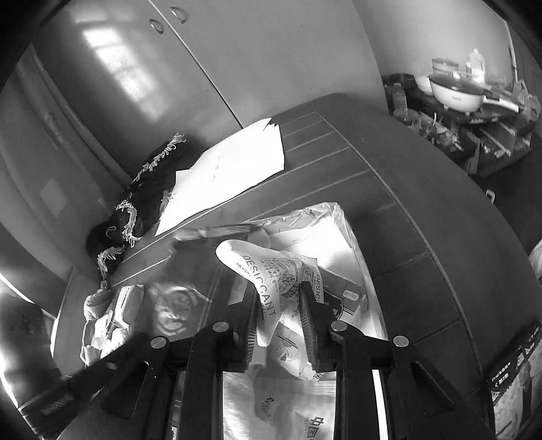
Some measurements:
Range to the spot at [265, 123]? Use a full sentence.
The spot at [265, 123] appears at a camera distance of 469 mm.
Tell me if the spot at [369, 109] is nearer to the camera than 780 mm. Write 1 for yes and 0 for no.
1
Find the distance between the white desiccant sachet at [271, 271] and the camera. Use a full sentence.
The white desiccant sachet at [271, 271] has a depth from the camera of 108 mm.
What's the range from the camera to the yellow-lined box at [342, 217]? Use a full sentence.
The camera sees the yellow-lined box at [342, 217] at a depth of 155 mm.
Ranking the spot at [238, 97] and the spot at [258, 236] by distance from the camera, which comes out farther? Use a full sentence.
For the spot at [238, 97] versus the spot at [258, 236], the deeper object is the spot at [238, 97].
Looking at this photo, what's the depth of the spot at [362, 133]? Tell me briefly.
The camera depth at the spot at [362, 133] is 285 mm.
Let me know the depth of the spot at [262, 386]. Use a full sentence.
Seen from the camera, the spot at [262, 386] lies at a depth of 128 mm.
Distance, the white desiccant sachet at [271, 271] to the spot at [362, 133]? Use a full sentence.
Taking depth into account, the white desiccant sachet at [271, 271] and the spot at [362, 133] are 288 mm apart.
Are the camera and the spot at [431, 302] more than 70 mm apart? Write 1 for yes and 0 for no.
1
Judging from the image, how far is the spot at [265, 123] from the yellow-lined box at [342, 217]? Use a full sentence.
Measured in 3D, the distance from the spot at [265, 123] to the yellow-lined box at [342, 217] is 416 mm.
